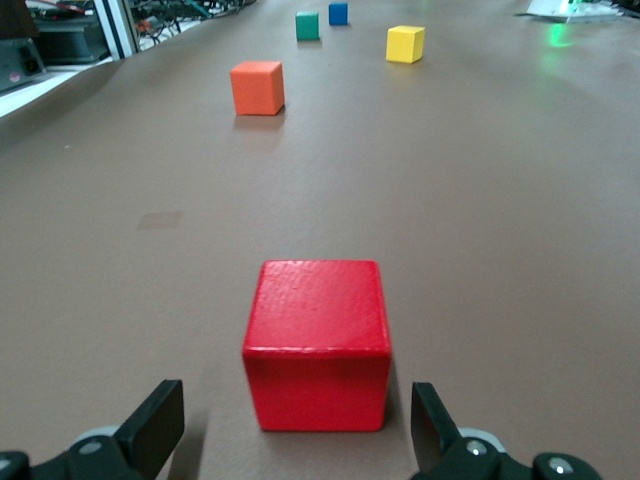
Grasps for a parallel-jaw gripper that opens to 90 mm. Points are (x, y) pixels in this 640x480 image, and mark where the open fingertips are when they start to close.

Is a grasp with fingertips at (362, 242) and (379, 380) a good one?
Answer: No

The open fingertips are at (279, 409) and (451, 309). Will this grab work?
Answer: No

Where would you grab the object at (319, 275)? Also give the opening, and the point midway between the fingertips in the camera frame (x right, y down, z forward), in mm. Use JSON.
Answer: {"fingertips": [[233, 354], [405, 354]], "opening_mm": 71, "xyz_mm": [-2, 45, 159]}

